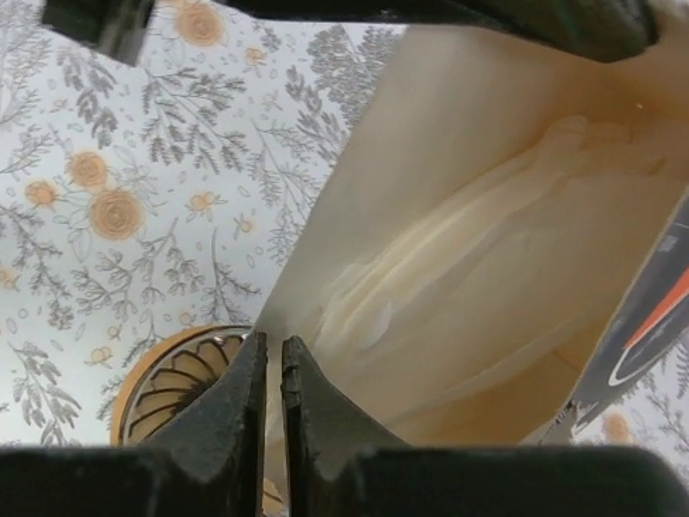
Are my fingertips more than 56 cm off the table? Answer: Nope
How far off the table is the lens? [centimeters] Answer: The camera is at 43.0 cm.
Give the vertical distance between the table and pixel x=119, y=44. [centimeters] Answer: Its height is 33.5 cm.
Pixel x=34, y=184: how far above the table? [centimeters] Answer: Its height is 0.0 cm.
